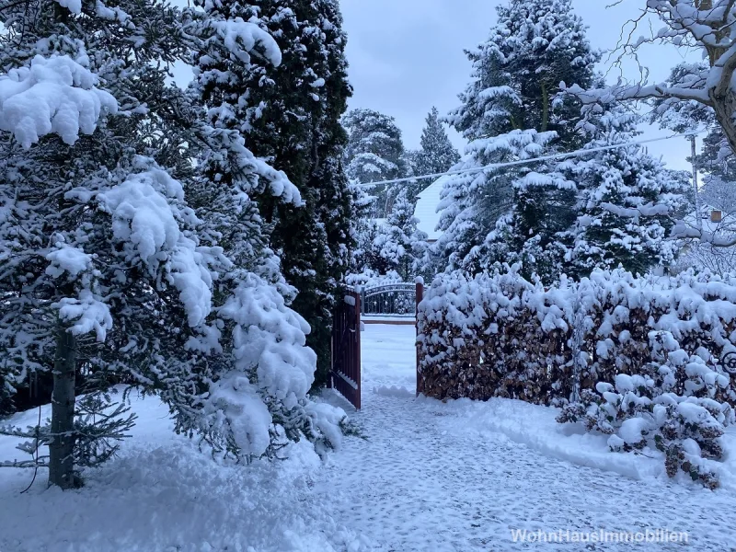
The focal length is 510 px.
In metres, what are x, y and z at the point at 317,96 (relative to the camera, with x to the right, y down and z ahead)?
(-0.65, -2.33, 6.66)

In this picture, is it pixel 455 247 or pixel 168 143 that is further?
pixel 455 247

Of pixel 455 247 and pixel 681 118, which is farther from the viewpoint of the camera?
pixel 681 118

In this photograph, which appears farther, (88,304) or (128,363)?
(128,363)

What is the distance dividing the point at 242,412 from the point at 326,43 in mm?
5812

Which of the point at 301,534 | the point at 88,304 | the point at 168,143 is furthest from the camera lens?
the point at 168,143

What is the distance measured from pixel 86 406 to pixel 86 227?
5.40ft

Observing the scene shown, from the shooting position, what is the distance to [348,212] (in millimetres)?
7445

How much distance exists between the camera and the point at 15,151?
320cm

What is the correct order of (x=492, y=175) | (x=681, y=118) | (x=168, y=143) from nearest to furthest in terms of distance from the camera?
1. (x=168, y=143)
2. (x=492, y=175)
3. (x=681, y=118)

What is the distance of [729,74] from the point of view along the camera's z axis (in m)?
3.56

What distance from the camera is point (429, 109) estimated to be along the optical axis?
42.5 m

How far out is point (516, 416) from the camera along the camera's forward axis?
20.1 ft

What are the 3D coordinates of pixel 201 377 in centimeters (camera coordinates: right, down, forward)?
(-112, 68, 346)

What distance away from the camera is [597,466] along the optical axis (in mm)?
4844

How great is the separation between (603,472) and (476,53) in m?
15.7

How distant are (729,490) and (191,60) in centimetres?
572

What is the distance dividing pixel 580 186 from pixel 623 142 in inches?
70.4

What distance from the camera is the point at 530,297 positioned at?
6508 millimetres

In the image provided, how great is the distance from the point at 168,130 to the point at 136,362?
178 centimetres

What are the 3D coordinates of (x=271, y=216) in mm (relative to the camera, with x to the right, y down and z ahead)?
(-1171, -723, 6254)

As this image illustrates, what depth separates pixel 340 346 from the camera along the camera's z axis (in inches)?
295

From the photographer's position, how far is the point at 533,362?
6457mm
